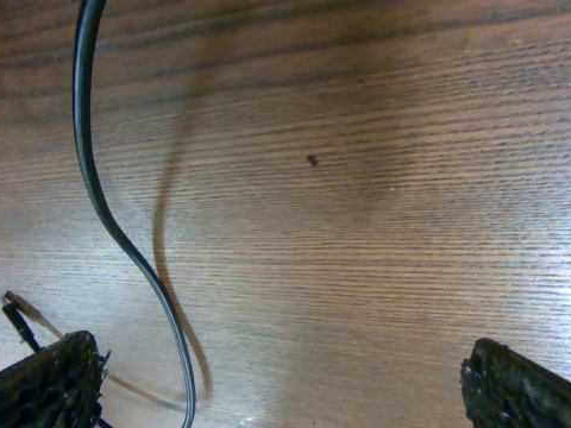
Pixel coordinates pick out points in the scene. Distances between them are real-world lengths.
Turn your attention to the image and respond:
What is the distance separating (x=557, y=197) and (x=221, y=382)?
0.177 metres

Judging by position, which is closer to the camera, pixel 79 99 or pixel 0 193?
pixel 79 99

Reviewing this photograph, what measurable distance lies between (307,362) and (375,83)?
126 mm

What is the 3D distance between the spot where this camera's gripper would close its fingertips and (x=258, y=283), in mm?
73

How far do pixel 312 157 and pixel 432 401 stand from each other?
118 millimetres

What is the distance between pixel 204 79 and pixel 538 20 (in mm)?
99

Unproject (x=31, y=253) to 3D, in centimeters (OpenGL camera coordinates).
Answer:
(-13.9, -2.2, -21.1)

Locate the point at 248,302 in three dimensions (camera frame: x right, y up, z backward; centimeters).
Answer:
(-1.7, -4.0, -17.4)

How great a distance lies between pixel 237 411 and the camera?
215 millimetres

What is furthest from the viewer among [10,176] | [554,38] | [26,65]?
[10,176]

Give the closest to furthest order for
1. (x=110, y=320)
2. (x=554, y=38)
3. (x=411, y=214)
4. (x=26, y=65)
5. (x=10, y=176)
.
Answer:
1. (x=554, y=38)
2. (x=411, y=214)
3. (x=26, y=65)
4. (x=10, y=176)
5. (x=110, y=320)

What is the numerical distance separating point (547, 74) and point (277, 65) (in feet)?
0.248

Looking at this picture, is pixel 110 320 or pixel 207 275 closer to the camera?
pixel 207 275

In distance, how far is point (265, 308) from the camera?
0.172m

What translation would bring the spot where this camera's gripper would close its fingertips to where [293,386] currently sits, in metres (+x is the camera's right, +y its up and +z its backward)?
(0.004, -0.051, -0.095)

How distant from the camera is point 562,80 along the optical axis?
100mm

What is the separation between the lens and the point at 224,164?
5.72 inches

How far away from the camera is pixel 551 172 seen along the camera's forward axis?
11.1 centimetres

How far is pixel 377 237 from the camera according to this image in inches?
5.44

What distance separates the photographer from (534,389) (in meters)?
0.070

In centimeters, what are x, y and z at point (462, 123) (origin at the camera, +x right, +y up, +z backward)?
(5.2, 2.7, -11.2)

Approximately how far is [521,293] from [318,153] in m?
0.084

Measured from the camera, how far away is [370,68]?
4.49 inches

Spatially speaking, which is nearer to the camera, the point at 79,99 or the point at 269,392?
the point at 79,99

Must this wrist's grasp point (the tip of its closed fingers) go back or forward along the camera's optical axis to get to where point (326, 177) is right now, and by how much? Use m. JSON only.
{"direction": "forward", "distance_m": 0.039}

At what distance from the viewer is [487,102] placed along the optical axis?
0.108m

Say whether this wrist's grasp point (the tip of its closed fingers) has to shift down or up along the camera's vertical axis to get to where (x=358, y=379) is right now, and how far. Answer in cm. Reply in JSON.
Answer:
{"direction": "down", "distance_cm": 4.0}
